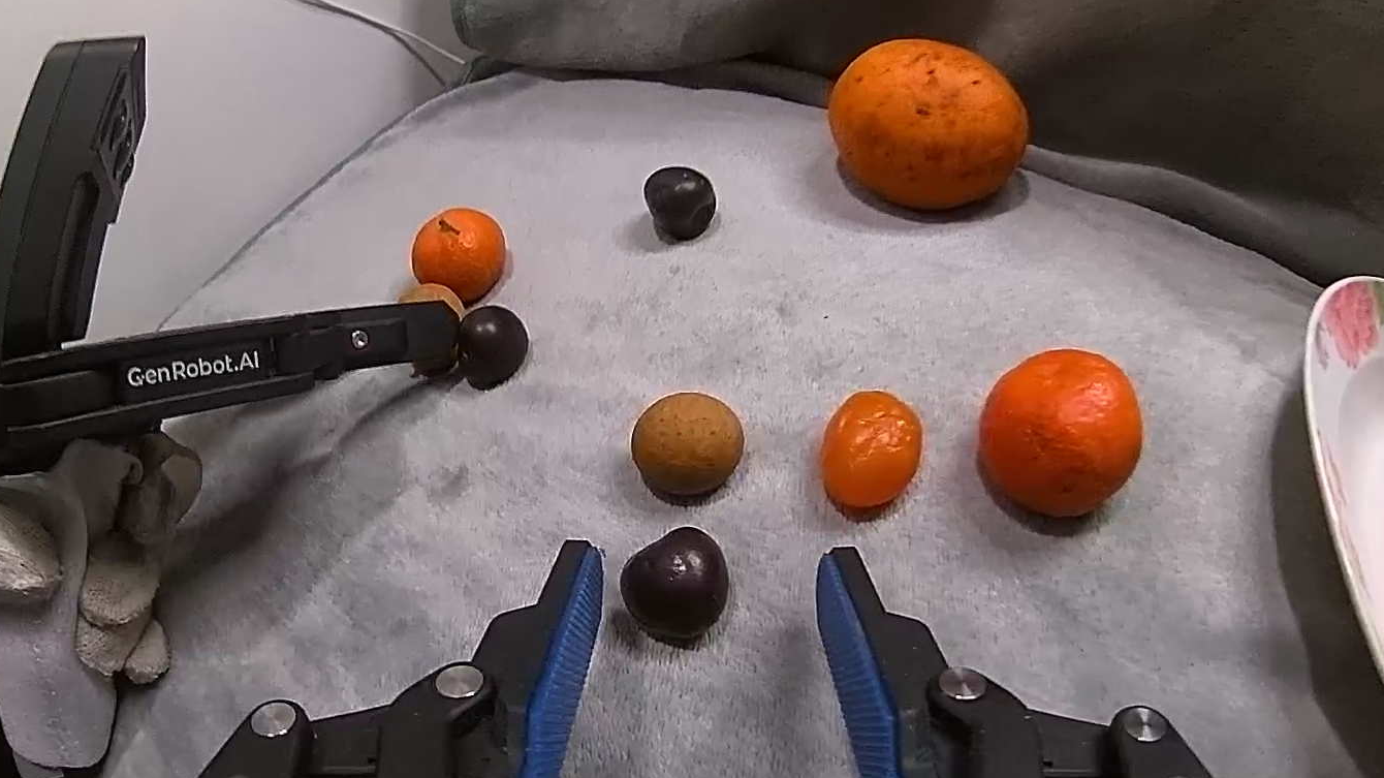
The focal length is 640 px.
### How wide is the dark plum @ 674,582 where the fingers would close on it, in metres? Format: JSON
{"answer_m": 0.025}

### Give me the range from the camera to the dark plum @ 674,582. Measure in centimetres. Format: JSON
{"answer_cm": 12.7}

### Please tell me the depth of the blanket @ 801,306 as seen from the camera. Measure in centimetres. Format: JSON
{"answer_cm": 19.4}

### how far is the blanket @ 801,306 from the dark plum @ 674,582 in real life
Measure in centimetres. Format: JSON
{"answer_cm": 10.1}

